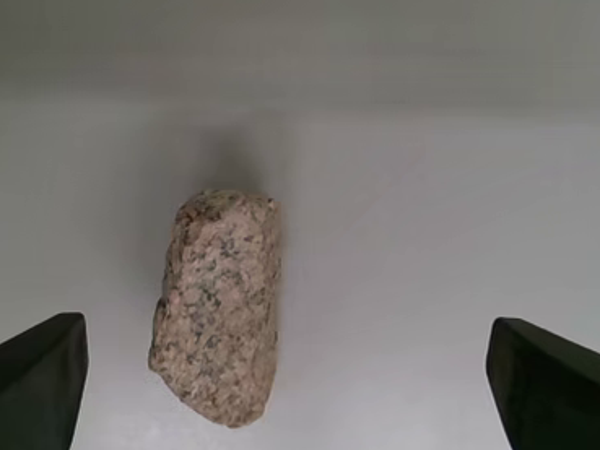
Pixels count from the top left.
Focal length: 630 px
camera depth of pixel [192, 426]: 190mm
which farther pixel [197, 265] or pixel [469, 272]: Pixel [469, 272]
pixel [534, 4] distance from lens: 170mm
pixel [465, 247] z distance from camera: 181mm
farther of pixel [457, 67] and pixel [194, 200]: Pixel [457, 67]
